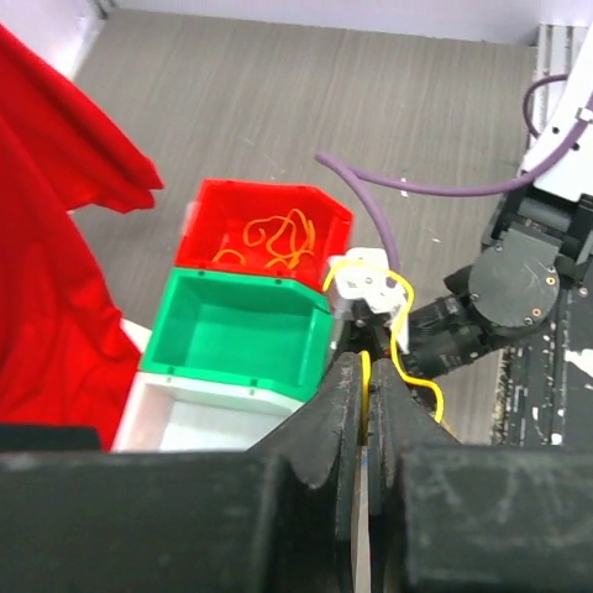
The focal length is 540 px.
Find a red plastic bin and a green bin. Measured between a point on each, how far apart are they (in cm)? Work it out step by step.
Red plastic bin: at (237, 237), depth: about 68.5 cm
Green bin: at (241, 330), depth: about 63.8 cm
Offset across the image: about 11.7 cm
Depth offset = 68.5 - 63.8 = 4.7 cm
Total distance = sqrt(offset across the image^2 + depth offset^2) = sqrt(11.7^2 + 4.7^2) = 12.6 cm
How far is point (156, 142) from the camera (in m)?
0.768
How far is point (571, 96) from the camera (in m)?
0.358
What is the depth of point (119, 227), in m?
0.712
